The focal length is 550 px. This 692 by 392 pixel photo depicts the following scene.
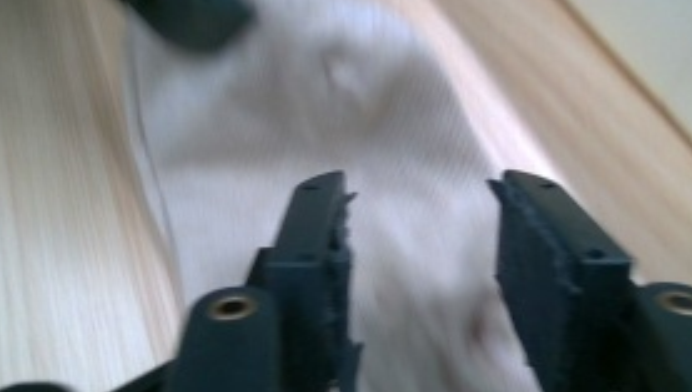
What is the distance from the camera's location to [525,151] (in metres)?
0.159

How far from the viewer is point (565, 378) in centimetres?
7.4

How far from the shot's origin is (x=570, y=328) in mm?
71

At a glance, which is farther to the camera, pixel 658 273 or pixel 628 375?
pixel 658 273

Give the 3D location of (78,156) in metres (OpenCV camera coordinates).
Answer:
(-0.077, -0.012, 0.161)

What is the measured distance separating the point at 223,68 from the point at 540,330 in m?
0.096

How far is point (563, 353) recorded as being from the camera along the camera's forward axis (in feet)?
0.239

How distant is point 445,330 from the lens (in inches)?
4.42

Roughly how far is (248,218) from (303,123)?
28mm

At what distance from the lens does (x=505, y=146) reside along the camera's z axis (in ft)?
0.524

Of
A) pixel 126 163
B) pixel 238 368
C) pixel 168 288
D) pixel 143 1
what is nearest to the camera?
pixel 238 368

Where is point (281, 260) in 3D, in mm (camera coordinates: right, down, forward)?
(-8, 8, 72)

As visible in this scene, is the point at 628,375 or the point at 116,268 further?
the point at 116,268

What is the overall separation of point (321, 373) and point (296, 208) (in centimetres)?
2.6

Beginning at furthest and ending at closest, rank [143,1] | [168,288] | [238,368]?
[168,288], [143,1], [238,368]

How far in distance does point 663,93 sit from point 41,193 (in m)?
0.183

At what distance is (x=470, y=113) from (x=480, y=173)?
0.027m

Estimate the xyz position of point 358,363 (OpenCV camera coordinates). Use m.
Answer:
(0.003, 0.037, 0.122)

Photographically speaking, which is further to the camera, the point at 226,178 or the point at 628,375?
the point at 226,178

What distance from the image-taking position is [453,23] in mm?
185

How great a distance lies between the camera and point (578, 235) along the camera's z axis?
0.073 m

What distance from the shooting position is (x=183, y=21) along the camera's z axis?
10.9 cm
